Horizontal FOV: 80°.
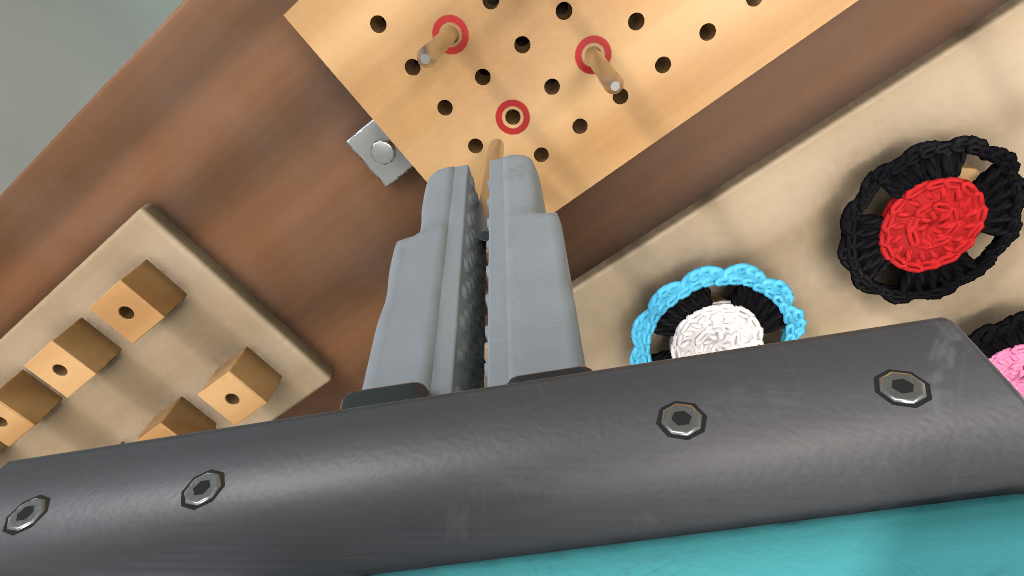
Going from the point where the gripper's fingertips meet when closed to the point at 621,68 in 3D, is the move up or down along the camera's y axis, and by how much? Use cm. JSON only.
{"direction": "up", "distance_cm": 5.2}

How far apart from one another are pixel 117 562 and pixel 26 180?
0.869 feet

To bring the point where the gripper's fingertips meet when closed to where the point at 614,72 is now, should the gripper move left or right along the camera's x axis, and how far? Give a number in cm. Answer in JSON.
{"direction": "right", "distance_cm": 3.2}

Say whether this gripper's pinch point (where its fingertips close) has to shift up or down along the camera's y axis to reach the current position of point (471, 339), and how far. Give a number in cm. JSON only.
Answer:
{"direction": "down", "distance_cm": 3.2}

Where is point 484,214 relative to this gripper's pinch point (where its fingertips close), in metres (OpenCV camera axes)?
(0.000, 0.006, -0.014)

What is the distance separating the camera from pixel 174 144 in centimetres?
24.6

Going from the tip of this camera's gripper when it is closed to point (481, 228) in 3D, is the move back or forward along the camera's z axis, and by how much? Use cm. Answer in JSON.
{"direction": "back", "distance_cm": 1.8}

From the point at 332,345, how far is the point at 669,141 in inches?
7.04

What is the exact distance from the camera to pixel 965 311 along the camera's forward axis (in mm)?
268

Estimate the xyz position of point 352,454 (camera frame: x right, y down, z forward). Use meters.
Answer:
(-0.017, 0.018, 0.064)

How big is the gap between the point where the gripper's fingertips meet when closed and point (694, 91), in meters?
0.101

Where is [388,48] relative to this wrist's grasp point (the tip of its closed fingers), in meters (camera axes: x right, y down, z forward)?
(-0.036, -0.058, 0.054)

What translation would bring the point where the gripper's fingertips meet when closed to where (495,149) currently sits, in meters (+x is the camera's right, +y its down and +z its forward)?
(0.001, -0.020, 0.037)

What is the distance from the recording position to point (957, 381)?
5.7cm

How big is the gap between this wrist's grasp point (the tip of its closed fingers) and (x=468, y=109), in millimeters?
75

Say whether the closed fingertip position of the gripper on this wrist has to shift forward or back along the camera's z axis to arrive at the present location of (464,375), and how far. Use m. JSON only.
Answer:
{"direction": "back", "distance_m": 0.053}

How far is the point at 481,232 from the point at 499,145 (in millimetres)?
69

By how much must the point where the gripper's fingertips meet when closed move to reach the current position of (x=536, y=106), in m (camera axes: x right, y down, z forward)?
(0.015, -0.041, 0.062)

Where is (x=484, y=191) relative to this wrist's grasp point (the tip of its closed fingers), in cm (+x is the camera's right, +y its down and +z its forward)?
(-0.1, -0.2, 0.2)

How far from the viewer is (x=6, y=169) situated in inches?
19.34
